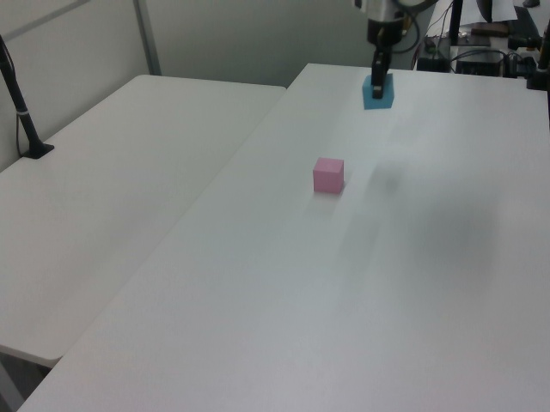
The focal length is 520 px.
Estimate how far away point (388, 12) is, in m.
1.069
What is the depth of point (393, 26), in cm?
109.5
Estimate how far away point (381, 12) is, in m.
1.073
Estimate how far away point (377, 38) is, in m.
1.116
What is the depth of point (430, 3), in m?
0.937
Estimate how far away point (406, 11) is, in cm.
97.8
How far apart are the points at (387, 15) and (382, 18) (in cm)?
1.1
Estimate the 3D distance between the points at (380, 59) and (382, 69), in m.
0.023
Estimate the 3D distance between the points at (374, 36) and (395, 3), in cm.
15.3
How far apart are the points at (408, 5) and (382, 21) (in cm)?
14.9
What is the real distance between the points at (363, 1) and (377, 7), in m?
0.050
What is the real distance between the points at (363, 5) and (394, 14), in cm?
8.0
